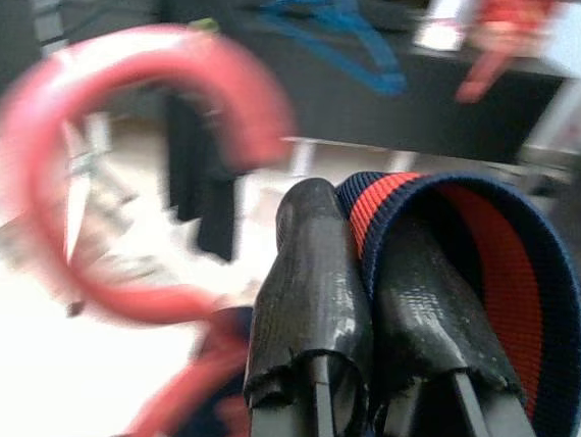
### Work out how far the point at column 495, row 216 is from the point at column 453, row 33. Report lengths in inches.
It's about 49.0 in.

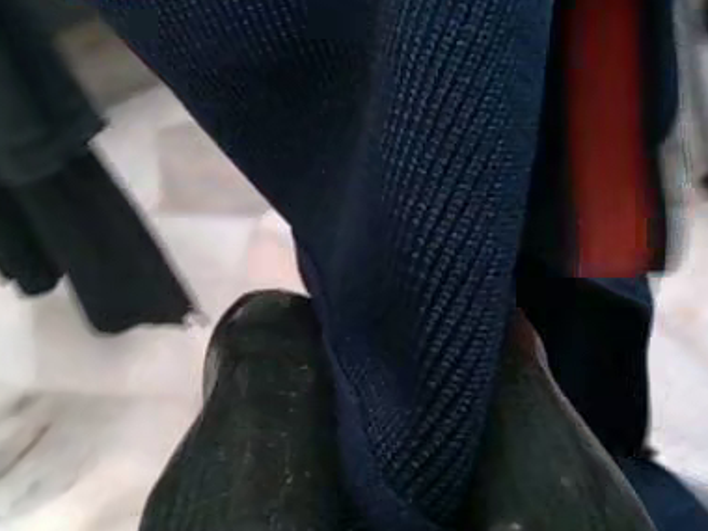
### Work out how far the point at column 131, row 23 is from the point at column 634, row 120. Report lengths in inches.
It's about 2.5 in.

